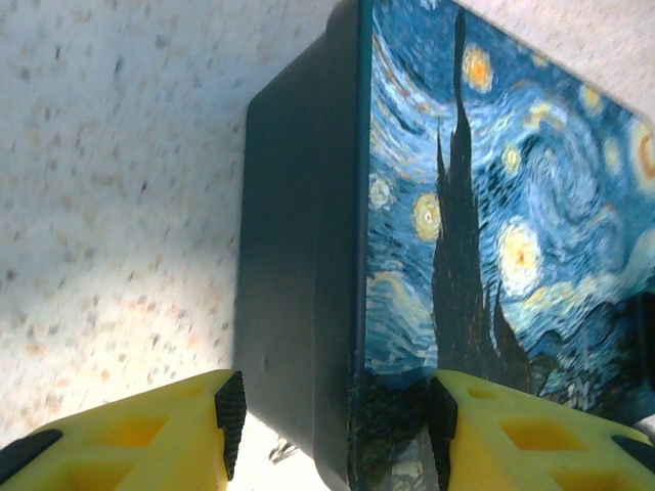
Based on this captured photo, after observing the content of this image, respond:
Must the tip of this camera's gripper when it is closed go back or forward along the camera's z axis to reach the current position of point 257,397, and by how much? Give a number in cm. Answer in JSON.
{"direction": "forward", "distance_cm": 3.8}

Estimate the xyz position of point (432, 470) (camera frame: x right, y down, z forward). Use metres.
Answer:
(0.026, 0.055, 0.096)

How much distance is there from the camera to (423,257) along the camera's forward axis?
0.328ft

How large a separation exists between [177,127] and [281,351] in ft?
0.284

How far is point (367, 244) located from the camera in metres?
0.090

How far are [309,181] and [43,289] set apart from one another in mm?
86

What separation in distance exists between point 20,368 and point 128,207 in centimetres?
5.6

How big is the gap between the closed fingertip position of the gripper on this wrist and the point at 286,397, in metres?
0.027

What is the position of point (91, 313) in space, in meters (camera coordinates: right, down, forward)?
(-0.074, 0.021, 0.123)

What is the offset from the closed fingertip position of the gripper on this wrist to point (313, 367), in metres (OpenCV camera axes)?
(-0.005, -0.003, 0.008)

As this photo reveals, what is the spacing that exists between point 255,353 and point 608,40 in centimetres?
38.9

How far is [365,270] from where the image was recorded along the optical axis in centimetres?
8.9

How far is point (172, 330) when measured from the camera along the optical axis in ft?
0.446

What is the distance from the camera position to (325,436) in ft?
0.305

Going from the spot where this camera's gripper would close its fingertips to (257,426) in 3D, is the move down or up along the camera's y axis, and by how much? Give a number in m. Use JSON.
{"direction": "down", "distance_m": 0.034}

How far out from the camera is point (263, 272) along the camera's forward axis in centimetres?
13.3

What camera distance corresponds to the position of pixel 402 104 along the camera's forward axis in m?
0.098

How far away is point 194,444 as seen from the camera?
6.5 centimetres

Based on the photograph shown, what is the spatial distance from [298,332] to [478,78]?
89 millimetres

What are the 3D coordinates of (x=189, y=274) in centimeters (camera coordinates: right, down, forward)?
(-4.8, 1.0, 14.0)

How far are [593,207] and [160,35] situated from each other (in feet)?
0.555

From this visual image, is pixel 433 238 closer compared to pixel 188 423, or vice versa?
pixel 188 423

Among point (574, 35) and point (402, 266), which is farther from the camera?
point (574, 35)

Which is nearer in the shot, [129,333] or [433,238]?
[433,238]

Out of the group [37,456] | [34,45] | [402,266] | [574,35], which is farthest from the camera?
[574,35]

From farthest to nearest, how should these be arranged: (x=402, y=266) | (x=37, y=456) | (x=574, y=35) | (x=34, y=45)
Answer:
(x=574, y=35) → (x=34, y=45) → (x=402, y=266) → (x=37, y=456)

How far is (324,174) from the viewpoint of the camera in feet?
0.334
